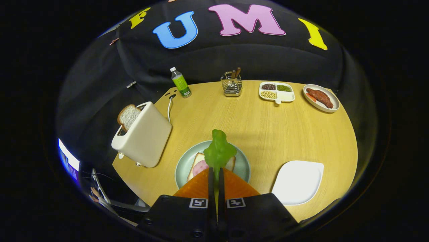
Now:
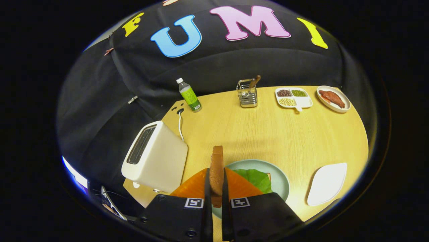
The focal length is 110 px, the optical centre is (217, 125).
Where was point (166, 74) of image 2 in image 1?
[163, 63]
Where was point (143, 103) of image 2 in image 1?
[141, 88]
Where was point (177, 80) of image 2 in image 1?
[171, 69]
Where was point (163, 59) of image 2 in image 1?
[161, 50]
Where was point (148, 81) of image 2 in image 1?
[147, 69]
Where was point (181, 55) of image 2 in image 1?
[178, 47]
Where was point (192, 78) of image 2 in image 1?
[185, 68]
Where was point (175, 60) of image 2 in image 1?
[172, 51]
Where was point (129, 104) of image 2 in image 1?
[127, 89]
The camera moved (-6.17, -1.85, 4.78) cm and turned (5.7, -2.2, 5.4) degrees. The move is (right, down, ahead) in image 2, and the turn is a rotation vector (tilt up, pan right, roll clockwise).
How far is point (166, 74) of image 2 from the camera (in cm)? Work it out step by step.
In image 1: (163, 63)
Lens distortion: too large to triangulate
Depth ~ 62.9 cm
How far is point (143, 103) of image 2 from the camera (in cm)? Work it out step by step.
In image 1: (141, 88)
Lens distortion: too large to triangulate
Depth ~ 82.1 cm
